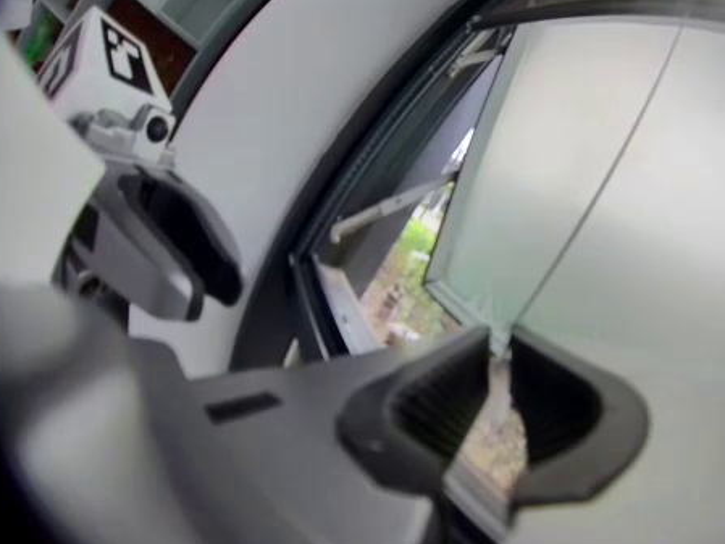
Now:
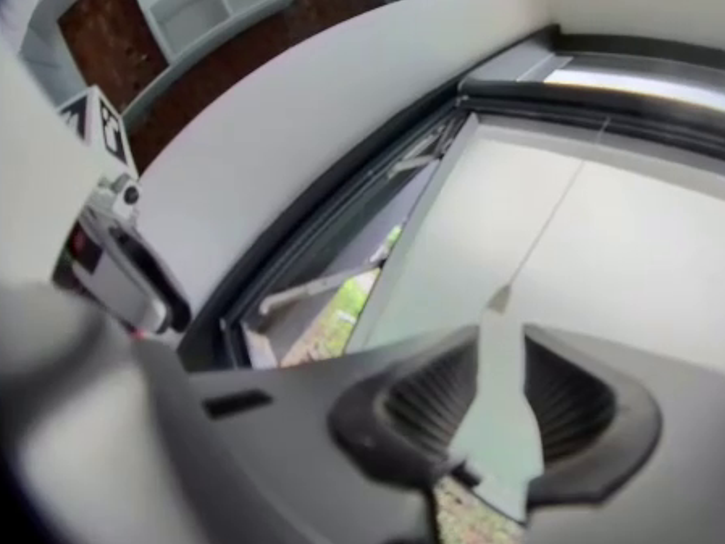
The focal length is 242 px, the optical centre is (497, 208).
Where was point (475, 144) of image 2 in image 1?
[539, 36]
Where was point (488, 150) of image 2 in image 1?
[556, 38]
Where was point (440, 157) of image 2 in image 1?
[502, 52]
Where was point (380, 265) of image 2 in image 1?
[453, 179]
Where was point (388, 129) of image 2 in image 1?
[440, 25]
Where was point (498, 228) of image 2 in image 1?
[583, 113]
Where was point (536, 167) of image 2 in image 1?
[618, 41]
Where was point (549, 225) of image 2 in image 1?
[646, 100]
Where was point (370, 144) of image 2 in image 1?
[424, 43]
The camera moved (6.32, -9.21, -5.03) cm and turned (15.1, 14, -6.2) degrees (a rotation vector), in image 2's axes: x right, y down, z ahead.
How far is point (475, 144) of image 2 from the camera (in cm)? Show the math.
In image 1: (539, 36)
Lens distortion: too large to triangulate
Depth by eye ≈ 68.6 cm
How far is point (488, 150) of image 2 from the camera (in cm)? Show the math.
In image 1: (556, 38)
Lens distortion: too large to triangulate
Depth by eye ≈ 65.5 cm
